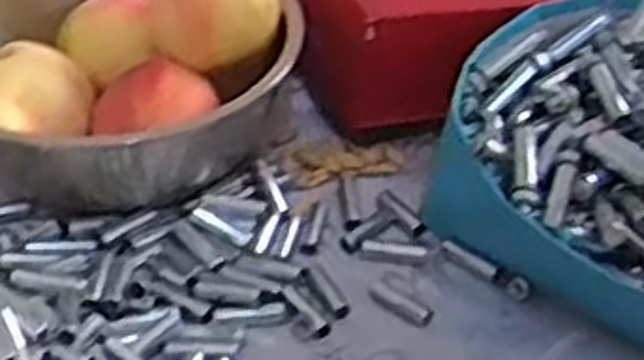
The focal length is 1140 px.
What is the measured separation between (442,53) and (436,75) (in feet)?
0.05

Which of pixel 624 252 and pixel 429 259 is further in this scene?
pixel 429 259

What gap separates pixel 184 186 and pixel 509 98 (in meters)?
0.21

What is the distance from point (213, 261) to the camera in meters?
0.68

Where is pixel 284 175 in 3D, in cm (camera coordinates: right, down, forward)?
(-2.3, -0.3, 73.3)

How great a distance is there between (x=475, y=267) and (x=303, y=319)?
4.36 inches

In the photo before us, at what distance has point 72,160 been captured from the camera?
2.217 ft

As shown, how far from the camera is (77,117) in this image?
0.72 metres

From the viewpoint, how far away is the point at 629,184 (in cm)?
59.3

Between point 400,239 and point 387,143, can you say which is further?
point 387,143

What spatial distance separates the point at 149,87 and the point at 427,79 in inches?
6.78

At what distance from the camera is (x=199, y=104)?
71.4 cm

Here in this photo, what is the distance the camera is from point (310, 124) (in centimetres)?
81.1

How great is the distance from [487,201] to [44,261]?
0.824 ft

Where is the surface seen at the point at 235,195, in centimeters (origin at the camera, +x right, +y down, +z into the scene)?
(-5.3, 1.0, 71.7)

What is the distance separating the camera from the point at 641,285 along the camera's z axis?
561mm

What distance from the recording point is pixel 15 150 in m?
0.67

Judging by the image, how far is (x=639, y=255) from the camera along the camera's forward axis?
575 mm

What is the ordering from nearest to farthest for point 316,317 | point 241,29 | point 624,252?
point 624,252 → point 316,317 → point 241,29

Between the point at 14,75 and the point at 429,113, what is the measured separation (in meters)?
0.26

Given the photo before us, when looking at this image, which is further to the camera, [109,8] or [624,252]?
[109,8]

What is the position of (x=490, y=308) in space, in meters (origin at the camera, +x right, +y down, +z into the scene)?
(0.098, 0.074, 0.654)

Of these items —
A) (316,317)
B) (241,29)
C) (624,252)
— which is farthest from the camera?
(241,29)
